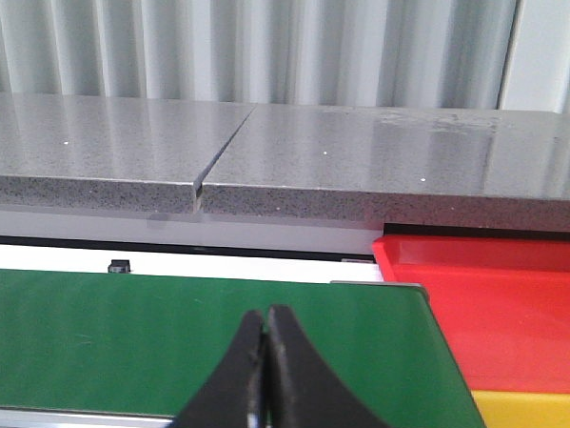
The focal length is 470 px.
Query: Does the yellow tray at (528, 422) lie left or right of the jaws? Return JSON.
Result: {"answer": "right"}
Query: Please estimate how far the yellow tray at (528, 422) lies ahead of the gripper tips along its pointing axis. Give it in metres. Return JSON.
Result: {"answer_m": 0.158}
